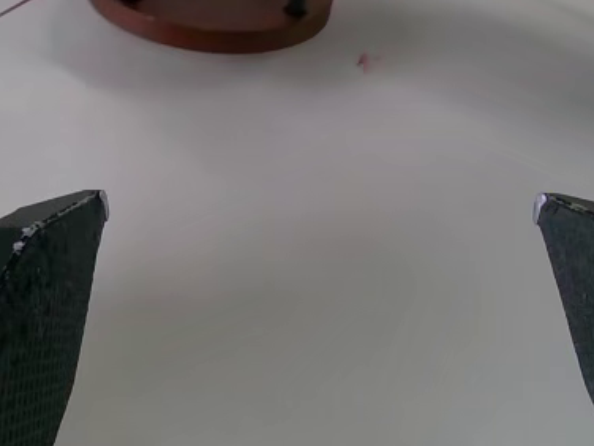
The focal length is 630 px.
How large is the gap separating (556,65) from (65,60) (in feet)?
0.689

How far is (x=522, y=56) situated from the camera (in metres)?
0.278

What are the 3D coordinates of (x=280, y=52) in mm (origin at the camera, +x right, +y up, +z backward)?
(-7, 71, -257)

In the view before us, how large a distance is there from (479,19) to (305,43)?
0.291 feet

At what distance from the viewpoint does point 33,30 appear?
24.1 cm

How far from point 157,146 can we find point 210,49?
57 mm

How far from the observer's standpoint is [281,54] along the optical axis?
0.840 ft

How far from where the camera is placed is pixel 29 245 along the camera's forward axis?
0.071 meters

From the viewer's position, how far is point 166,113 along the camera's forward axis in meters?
0.227

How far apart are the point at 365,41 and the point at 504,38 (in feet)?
0.222

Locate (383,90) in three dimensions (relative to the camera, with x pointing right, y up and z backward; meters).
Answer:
(0.034, 0.053, -0.249)

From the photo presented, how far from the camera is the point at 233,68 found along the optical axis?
0.247 metres

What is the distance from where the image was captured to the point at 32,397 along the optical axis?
72 millimetres

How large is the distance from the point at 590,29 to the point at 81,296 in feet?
0.962

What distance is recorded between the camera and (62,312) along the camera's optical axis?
8.0cm

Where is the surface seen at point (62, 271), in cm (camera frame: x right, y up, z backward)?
(-3.1, -0.6, -8.1)

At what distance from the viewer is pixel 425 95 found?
0.824 ft
